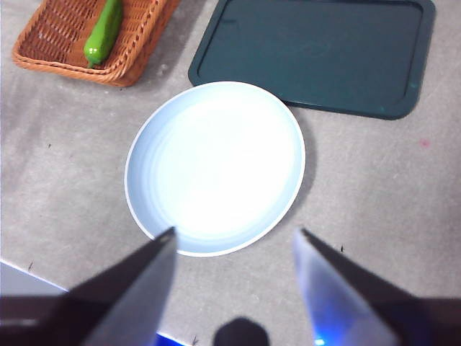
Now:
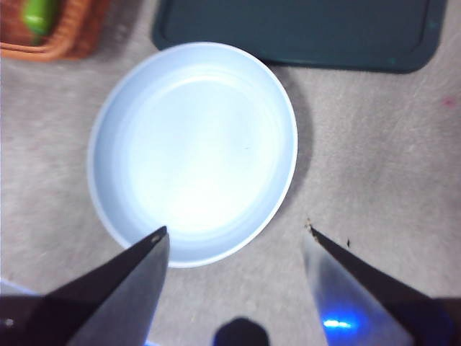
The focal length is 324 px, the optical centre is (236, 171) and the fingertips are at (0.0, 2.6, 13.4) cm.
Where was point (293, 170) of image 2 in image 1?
[299, 186]
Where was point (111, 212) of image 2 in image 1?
[139, 211]
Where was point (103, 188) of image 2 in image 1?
[134, 190]
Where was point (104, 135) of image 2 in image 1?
[140, 148]
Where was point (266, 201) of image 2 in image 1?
[275, 209]
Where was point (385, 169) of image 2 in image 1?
[374, 191]
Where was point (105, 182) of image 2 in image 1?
[136, 185]
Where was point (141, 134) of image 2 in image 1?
[171, 150]
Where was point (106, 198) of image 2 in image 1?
[136, 199]
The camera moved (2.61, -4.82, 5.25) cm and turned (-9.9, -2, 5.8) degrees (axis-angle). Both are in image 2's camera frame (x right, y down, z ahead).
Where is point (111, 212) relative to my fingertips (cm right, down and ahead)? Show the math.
Match in image 1: (139, 211)
Lens distortion: small
With the camera's turn undone = (139, 211) rotated by (9.9, 2, -5.8) degrees = (154, 164)
Shift in y = 164 - 212 = -48 px
Pixels from centre = 164 - 171 = -7 px
Depth = (focal length * move down - pixels from centre * move ahead) / shift = (324 * (-4.82) - (-7) * 5.25) / (-48) = (-1561.68 - (-36.75)) / (-48) = -1524.93 / (-48) = 31.8 cm
Right of the camera = (x - centre x) * depth / focal length = (111 - 236) * 31.8 / 324 = -12.3 cm
Down from the camera = (y - centre y) * depth / focal length = (212 - 171) * 31.8 / 324 = 4.0 cm
Offset = (right, down, depth) - fingertips = (-12.3, 4.0, 31.8) - (0.0, 2.6, 13.4) = (-12.3, 1.4, 18.4) cm
Is that point where the fingertips would close? no
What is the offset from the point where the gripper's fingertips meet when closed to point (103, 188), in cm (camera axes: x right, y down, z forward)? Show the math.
Match in image 1: (134, 190)
Lens distortion: small
With the camera's turn undone = (134, 190) rotated by (9.9, 2, -5.8) degrees = (146, 144)
Shift in y = 144 - 188 = -44 px
Pixels from centre = 144 - 171 = -27 px
Depth = (focal length * move down - pixels from centre * move ahead) / shift = (324 * (-4.82) - (-27) * 5.25) / (-44) = (-1561.68 - (-141.75)) / (-44) = -1419.93 / (-44) = 32.3 cm
Right of the camera = (x - centre x) * depth / focal length = (103 - 236) * 32.3 / 324 = -13.3 cm
Down from the camera = (y - centre y) * depth / focal length = (188 - 171) * 32.3 / 324 = 1.7 cm
Offset = (right, down, depth) - fingertips = (-13.3, 1.7, 32.3) - (0.0, 2.6, 13.4) = (-13.3, -0.9, 18.9) cm
Is that point where the fingertips would close? no
